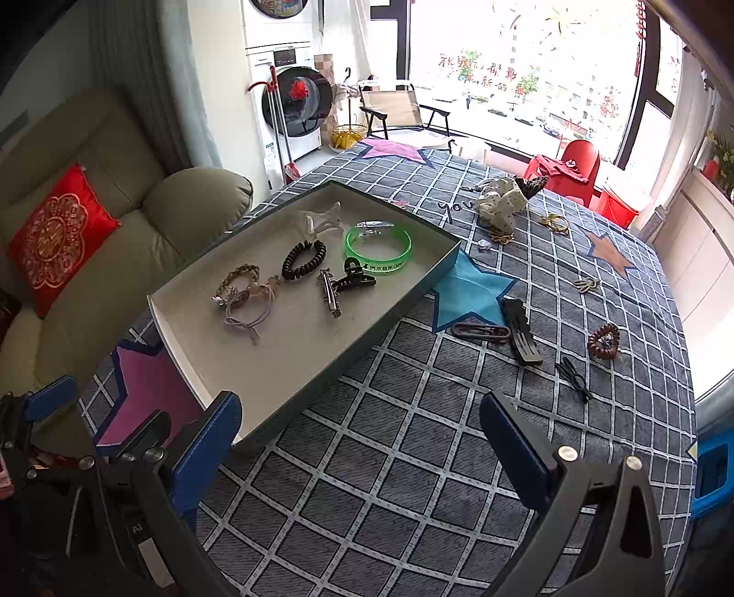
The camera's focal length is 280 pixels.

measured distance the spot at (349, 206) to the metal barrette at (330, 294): 0.159 m
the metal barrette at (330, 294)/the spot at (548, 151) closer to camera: the metal barrette at (330, 294)
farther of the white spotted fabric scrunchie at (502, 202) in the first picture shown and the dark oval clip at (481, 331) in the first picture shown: the white spotted fabric scrunchie
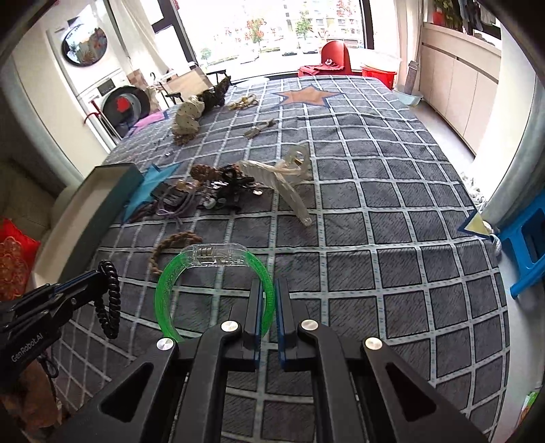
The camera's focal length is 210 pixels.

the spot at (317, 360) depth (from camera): 0.060 m
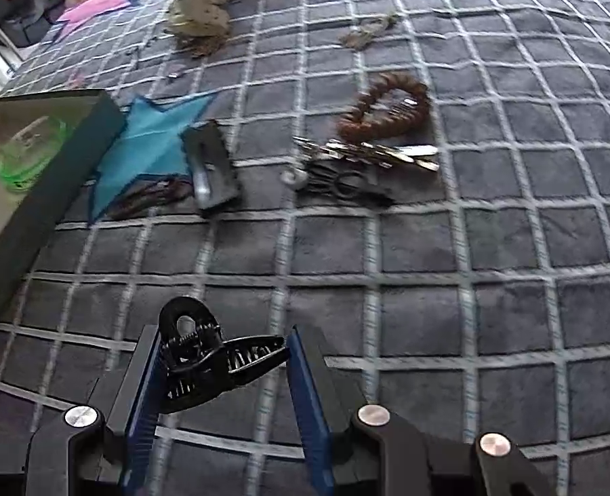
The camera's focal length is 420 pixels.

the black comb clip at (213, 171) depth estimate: 0.239 m
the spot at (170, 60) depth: 0.337 m
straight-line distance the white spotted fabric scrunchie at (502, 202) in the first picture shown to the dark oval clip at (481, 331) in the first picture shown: 0.200 m
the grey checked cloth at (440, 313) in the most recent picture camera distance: 0.175 m
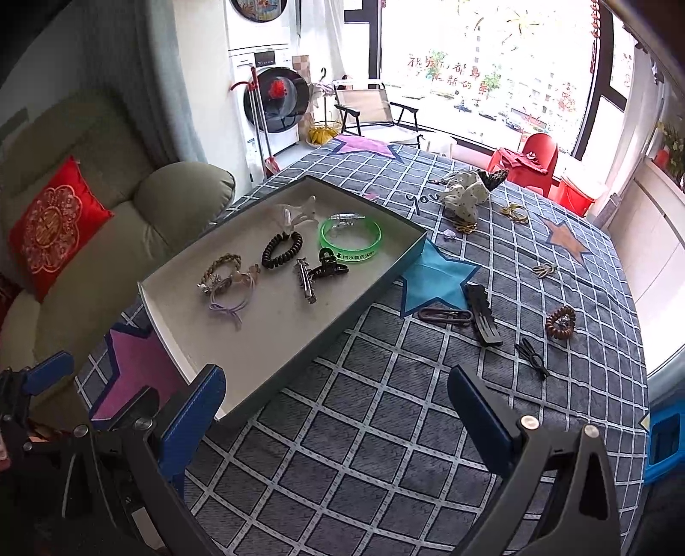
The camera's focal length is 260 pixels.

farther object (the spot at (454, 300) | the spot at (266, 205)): the spot at (266, 205)
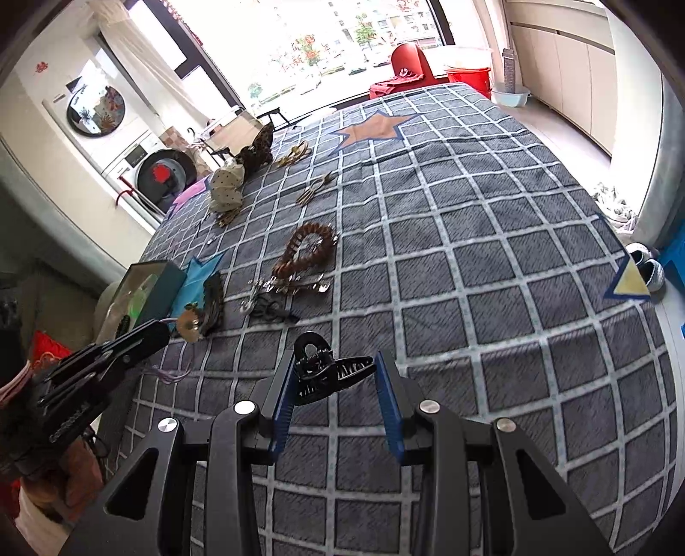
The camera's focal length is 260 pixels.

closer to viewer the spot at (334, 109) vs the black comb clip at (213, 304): the black comb clip at (213, 304)
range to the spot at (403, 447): 0.066 m
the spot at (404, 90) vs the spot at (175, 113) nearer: the spot at (404, 90)
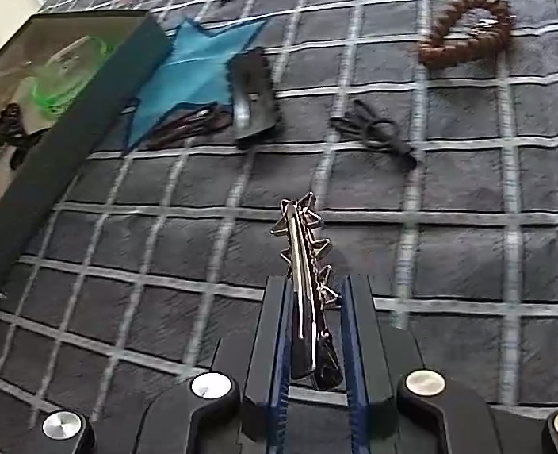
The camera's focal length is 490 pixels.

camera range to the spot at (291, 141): 0.247 m
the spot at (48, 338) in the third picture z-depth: 0.206 m
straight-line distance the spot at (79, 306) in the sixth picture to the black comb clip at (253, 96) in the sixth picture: 0.151 m
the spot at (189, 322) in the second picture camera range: 0.155 m
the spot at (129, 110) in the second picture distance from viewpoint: 1.311 m
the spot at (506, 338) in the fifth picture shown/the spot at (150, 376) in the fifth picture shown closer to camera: the spot at (506, 338) in the fifth picture shown
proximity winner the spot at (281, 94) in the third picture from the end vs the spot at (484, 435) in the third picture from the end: the spot at (484, 435) in the third picture from the end
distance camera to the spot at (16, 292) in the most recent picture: 0.270 m
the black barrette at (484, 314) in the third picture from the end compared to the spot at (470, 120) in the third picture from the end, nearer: the black barrette at (484, 314) in the third picture from the end
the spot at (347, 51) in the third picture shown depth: 0.286 m
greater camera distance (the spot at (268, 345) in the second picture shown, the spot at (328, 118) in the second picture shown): the spot at (328, 118) in the second picture shown
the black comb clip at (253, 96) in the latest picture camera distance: 0.267 m
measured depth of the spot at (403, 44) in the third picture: 0.278 m
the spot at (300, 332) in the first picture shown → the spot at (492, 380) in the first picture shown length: 0.179 m
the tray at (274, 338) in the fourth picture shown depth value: 0.245 m
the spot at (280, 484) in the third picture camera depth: 0.150 m
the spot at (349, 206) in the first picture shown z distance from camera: 0.364 m
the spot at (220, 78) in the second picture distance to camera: 1.447 m
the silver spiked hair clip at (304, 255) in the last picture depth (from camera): 0.137 m
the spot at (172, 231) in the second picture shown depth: 0.216 m
